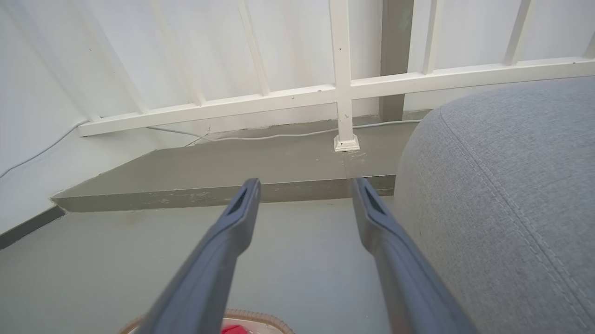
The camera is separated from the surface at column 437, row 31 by 47.1 cm.
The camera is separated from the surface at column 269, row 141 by 77.1 cm.
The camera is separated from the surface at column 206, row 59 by 78.4 cm.
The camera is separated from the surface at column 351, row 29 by 69.2 cm.
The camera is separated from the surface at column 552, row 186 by 15.6 cm.
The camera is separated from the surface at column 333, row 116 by 84.4 cm.
